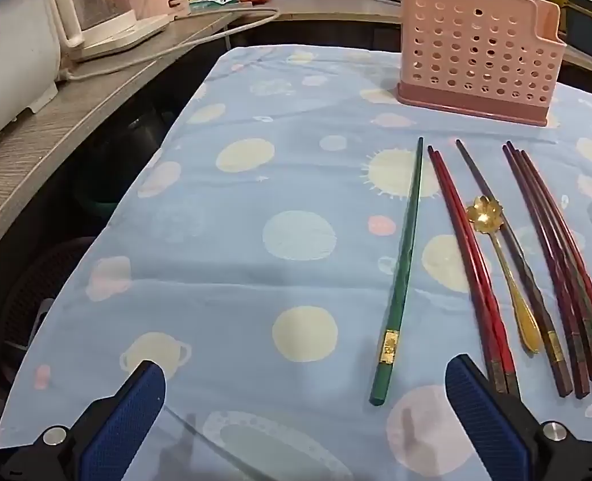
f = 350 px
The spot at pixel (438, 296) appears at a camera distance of 19.2 centimeters.
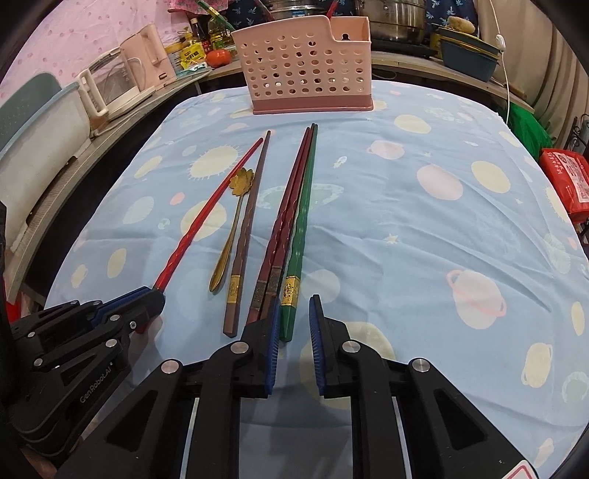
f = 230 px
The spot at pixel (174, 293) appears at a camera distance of 15.0 centimeters.
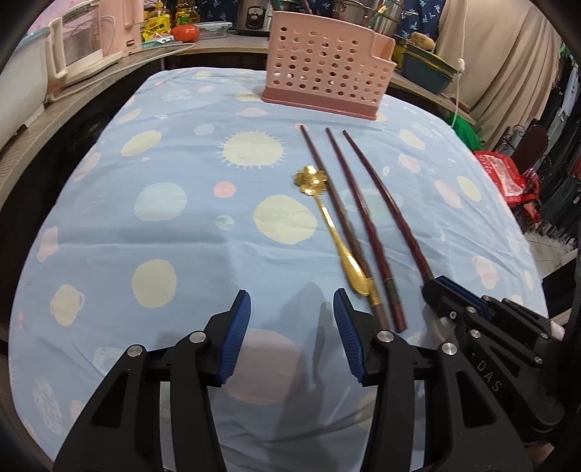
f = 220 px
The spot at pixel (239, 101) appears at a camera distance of 27.7 centimeters.
